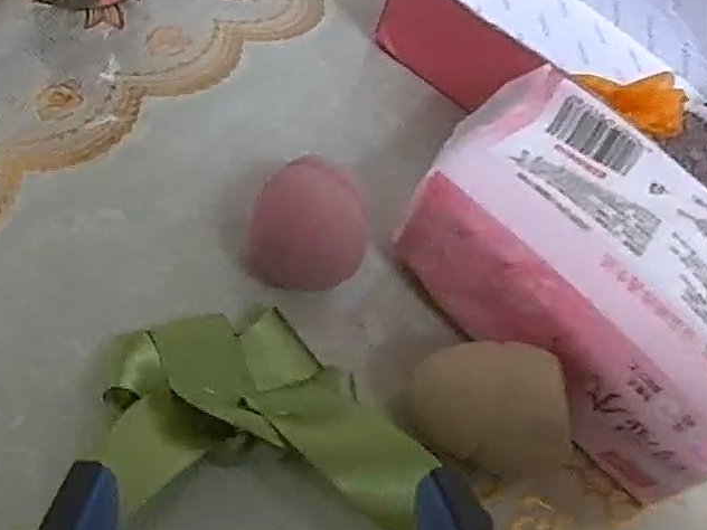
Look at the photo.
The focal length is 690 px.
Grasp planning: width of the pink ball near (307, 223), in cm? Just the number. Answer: 3.8
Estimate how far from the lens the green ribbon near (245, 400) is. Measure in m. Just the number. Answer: 0.201
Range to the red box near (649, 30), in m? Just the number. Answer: 0.346
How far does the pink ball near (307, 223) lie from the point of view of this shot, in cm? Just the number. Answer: 20.7
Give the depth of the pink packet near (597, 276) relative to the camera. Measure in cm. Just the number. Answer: 18.8
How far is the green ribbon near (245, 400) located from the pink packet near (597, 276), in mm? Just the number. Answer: 113
